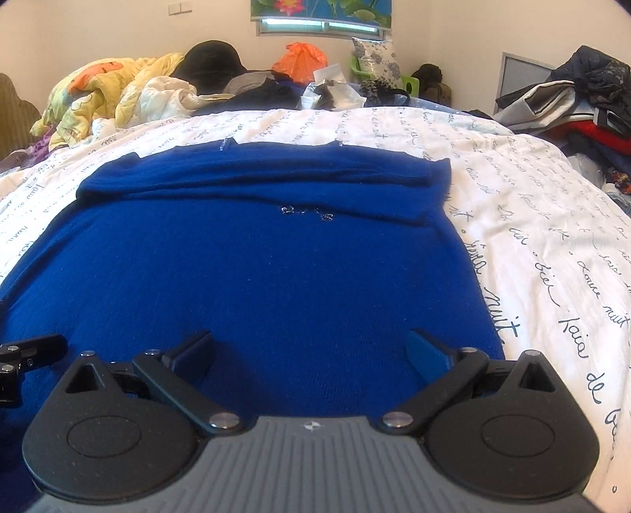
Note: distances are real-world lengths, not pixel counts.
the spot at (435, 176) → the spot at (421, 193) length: 47mm
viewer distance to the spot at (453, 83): 2091mm
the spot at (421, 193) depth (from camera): 265mm
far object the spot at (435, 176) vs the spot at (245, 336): The spot at (435, 176)
